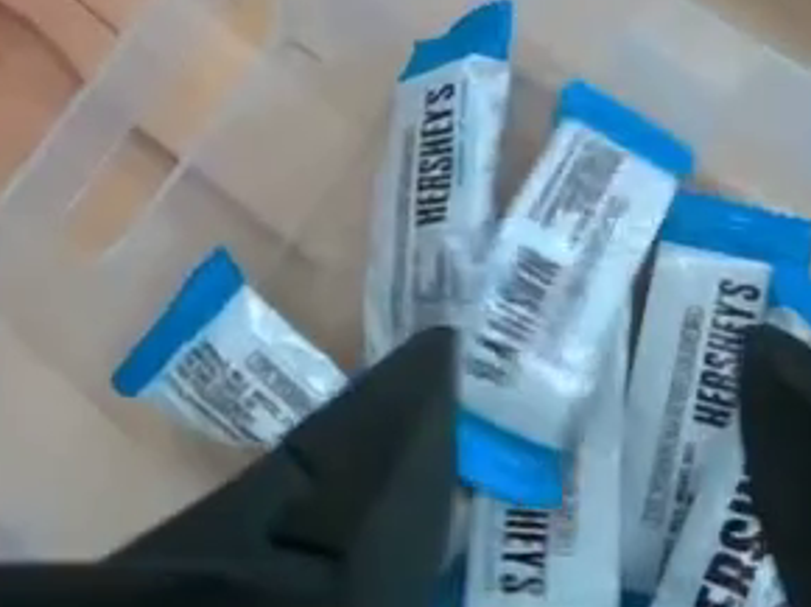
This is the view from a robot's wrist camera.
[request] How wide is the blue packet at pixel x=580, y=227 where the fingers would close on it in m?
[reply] Best guess: 0.03 m.
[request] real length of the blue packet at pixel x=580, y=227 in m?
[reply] Roughly 0.09 m at its longest.
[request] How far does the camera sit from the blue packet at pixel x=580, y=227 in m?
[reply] Close to 0.18 m.
